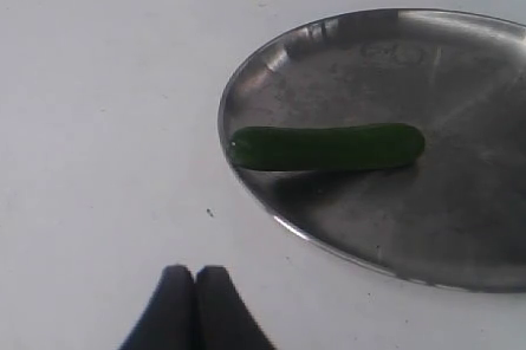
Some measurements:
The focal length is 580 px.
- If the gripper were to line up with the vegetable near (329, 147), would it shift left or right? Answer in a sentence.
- From the hand's current position, the vegetable near (329, 147) is to the right.
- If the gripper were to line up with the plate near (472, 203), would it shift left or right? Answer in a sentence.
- From the hand's current position, the plate near (472, 203) is to the right.
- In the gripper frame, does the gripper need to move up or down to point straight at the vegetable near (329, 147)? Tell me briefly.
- The gripper should go down.
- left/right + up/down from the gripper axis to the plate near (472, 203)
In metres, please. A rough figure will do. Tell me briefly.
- Go 0.15 metres to the right and 0.06 metres down.
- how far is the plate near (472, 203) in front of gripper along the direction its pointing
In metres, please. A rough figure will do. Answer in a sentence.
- Depth-wise, along the approach, the plate near (472, 203) lies in front of the fingers by 0.17 metres.
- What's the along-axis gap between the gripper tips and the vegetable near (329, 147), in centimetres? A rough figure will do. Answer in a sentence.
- Measured along the approach axis, the fingertips are short of the vegetable near (329, 147) by 20 centimetres.
